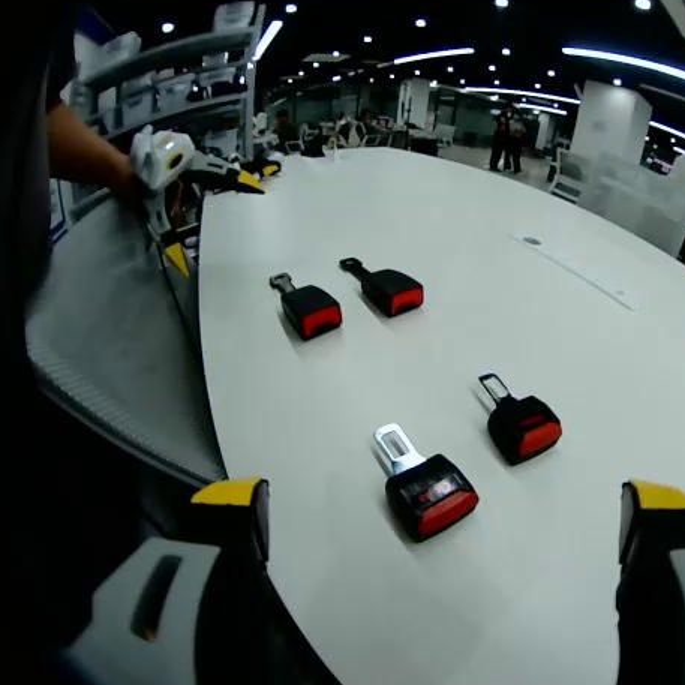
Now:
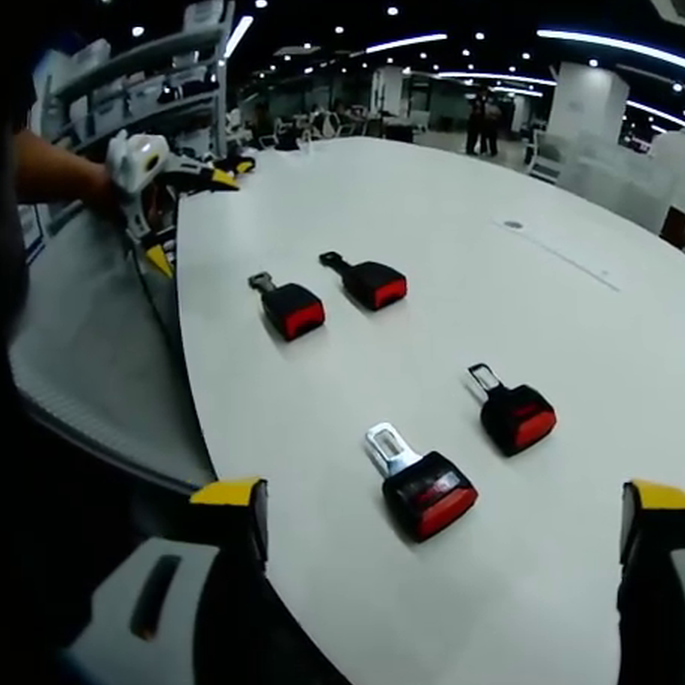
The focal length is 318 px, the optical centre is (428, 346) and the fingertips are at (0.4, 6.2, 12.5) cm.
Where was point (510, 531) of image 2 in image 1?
[511, 537]
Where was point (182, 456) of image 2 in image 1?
[193, 447]
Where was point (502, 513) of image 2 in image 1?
[504, 519]
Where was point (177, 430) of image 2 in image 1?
[189, 423]
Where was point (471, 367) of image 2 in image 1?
[481, 377]
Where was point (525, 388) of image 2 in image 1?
[533, 399]
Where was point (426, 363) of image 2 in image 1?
[438, 370]
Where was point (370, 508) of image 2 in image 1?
[373, 507]
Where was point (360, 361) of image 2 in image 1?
[373, 367]
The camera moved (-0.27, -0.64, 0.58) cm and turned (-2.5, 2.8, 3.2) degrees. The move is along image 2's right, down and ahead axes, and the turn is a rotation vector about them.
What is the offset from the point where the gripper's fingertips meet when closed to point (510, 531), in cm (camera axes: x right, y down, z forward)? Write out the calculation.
Same point in image 1: (511, 537)
Lens distortion: too large to triangulate
Estimated depth ≈ 18.7 cm
Right of the camera ≈ 5.6 cm
Down from the camera ≈ 12.7 cm
From the fingertips = (right, down, depth) - fingertips = (5.6, 12.7, 18.7) - (0.4, 6.2, 12.5) = (5.2, 6.5, 6.2) cm
Between the fingers? no
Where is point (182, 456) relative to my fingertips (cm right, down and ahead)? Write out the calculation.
Same point in image 1: (193, 447)
Lens distortion: too large to triangulate
Estimated depth ≈ 17.8 cm
Right of the camera ≈ -18.8 cm
Down from the camera ≈ 8.4 cm
From the fingertips = (right, down, depth) - fingertips = (-18.8, 8.4, 17.8) - (0.4, 6.2, 12.5) = (-19.2, 2.2, 5.3) cm
Between the fingers? no
